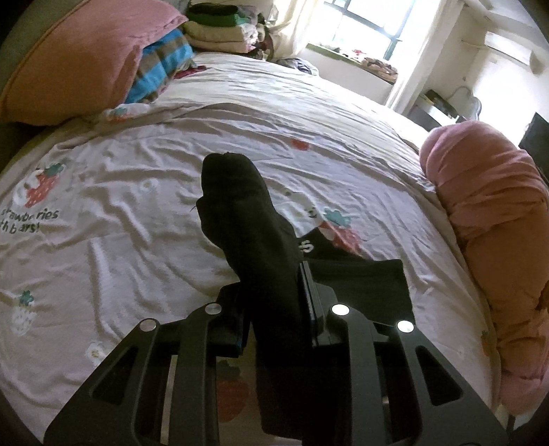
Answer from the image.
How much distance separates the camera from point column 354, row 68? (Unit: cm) ~200.0cm.
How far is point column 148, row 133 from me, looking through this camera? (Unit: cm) ~37.5cm.
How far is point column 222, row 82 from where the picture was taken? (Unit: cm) ~70.5cm.
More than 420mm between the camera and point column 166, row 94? Yes.
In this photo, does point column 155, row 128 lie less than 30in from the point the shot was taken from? Yes.
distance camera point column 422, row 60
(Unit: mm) ~1540mm.
